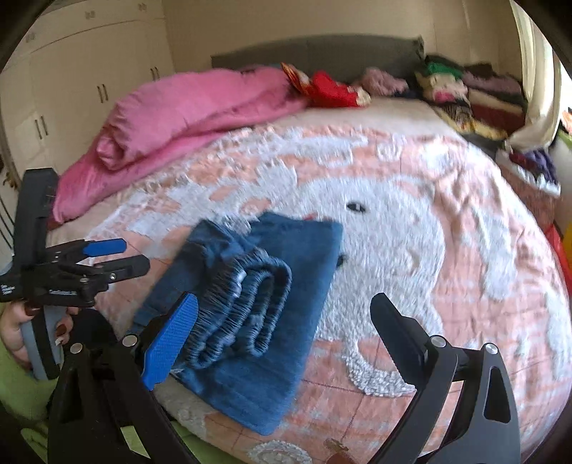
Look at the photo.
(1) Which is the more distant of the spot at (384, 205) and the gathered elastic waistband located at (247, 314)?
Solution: the spot at (384, 205)
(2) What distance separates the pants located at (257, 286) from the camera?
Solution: 18.3 cm
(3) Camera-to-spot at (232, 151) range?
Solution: 55.8 cm
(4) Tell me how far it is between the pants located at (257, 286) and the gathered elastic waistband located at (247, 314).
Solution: 2.6 cm
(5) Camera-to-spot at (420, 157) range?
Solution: 42.8 cm
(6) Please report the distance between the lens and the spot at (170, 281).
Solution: 21.2 cm
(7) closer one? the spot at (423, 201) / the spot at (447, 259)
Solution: the spot at (447, 259)
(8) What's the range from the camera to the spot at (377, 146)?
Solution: 48.0 cm
